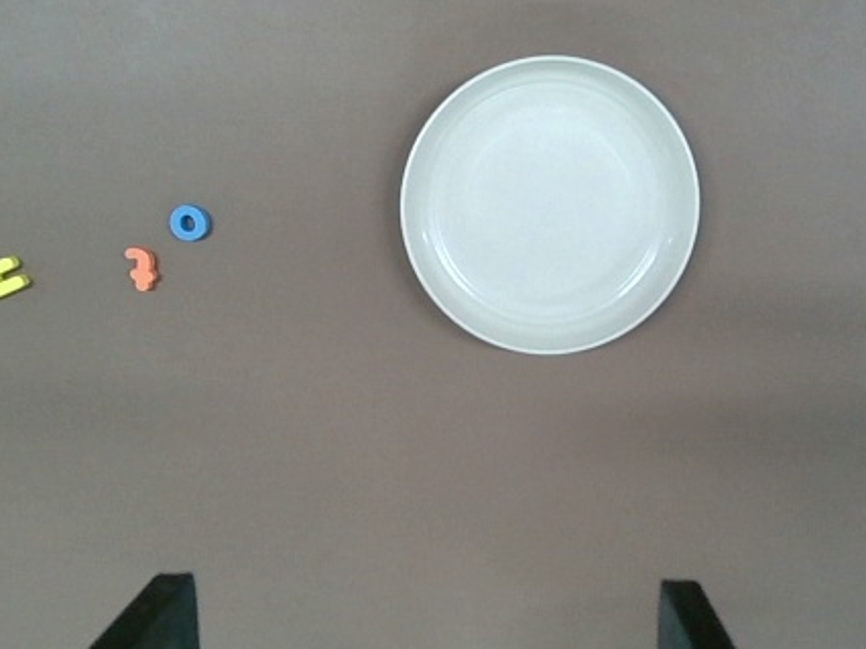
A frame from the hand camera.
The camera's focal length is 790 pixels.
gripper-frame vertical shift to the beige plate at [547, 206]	up by 87 millimetres
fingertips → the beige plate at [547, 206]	407 millimetres
